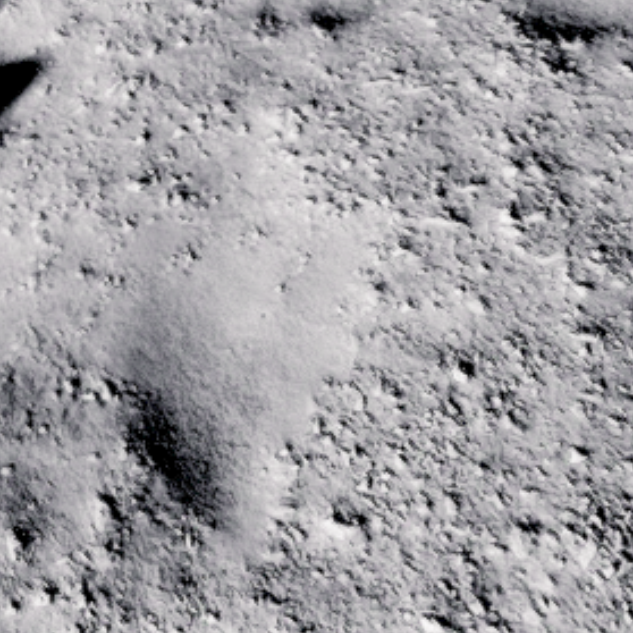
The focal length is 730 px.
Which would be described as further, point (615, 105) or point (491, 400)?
point (615, 105)

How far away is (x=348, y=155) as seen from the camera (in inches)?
164

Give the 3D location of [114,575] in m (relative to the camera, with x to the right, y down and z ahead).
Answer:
(-0.87, 1.13, 3.09)

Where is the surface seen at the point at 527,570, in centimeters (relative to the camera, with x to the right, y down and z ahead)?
(81, 97, 258)

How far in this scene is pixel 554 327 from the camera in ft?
10.5

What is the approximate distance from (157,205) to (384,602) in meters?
2.60

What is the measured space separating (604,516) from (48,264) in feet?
10.4

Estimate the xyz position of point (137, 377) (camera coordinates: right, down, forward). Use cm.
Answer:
(-86, 33, 368)

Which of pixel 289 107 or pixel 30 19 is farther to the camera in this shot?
pixel 30 19

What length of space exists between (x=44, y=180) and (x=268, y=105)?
1.36 meters

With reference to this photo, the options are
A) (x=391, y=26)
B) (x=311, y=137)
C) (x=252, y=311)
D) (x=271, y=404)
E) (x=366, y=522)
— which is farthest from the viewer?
(x=391, y=26)

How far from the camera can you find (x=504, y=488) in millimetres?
2803

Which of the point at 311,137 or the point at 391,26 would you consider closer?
the point at 311,137

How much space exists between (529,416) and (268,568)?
1.27m

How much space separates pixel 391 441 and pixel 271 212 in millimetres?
1550

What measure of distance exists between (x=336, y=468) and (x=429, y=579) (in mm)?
652

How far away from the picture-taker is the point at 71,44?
210 inches

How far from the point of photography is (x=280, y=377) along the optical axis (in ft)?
11.3

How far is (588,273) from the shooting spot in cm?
333

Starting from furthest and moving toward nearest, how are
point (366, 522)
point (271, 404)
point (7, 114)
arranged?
point (7, 114), point (271, 404), point (366, 522)

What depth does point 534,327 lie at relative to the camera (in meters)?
3.22

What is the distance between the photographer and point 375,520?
2890 mm

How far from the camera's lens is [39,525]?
10.9 ft
